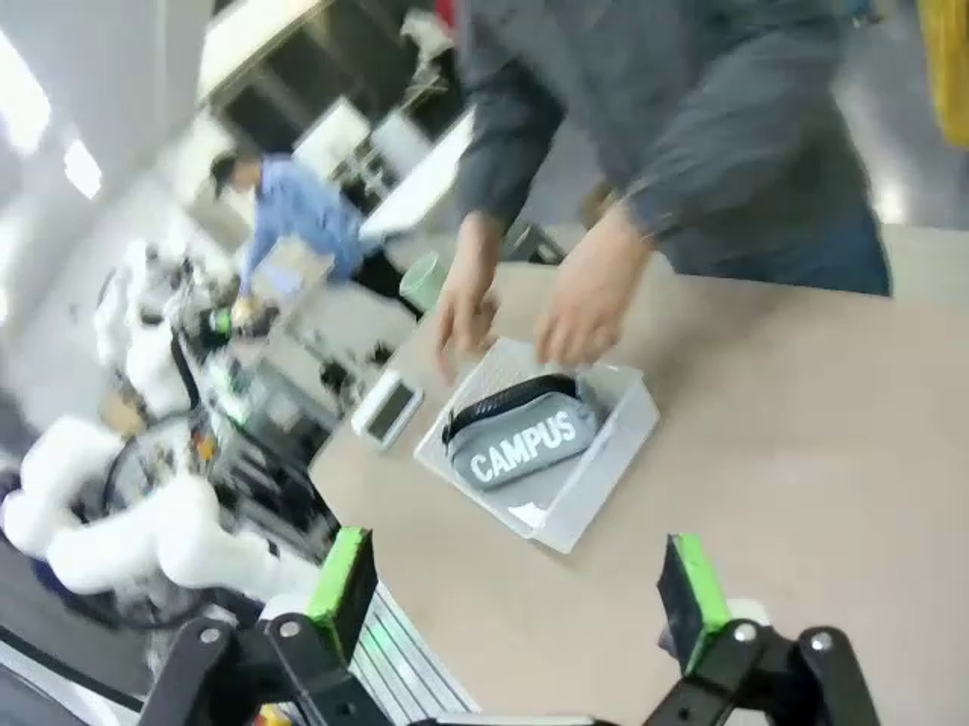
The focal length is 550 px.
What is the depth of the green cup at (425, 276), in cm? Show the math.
Actual size ~ 10.0 cm
Edge pixels: (412, 303), (437, 253)
Apparent size = sqrt((437 - 412)**2 + (303 - 253)**2) = 56 px
Distance from the camera = focal length * actual size / apparent size = 550 * 10.0 / 56 = 98.2 cm
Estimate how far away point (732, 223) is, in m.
0.620
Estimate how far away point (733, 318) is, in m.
0.617
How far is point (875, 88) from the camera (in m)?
1.778
